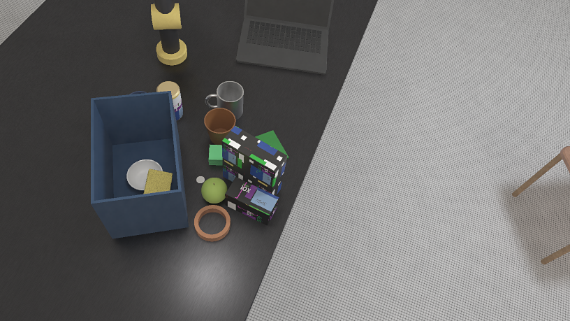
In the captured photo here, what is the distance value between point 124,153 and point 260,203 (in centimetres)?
44.3

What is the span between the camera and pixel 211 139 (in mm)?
1386

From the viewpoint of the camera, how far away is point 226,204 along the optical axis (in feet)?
4.245

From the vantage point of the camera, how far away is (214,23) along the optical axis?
5.438ft

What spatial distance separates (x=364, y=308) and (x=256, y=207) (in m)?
1.133

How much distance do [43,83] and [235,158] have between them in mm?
714

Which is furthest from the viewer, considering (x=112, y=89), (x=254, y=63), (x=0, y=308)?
(x=254, y=63)

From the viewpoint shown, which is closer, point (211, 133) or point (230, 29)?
point (211, 133)

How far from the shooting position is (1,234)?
47.16 inches

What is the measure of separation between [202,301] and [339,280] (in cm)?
112.4

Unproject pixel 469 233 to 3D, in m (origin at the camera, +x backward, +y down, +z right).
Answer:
(-2.360, 0.376, 0.951)

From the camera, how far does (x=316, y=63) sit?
1.595m

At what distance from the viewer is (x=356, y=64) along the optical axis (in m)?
2.873

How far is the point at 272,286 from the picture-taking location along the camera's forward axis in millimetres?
2121

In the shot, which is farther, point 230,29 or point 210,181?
point 230,29

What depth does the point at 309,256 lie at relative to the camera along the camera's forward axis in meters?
2.211

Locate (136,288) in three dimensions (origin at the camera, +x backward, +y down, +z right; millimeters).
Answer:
(-1164, 324, -376)
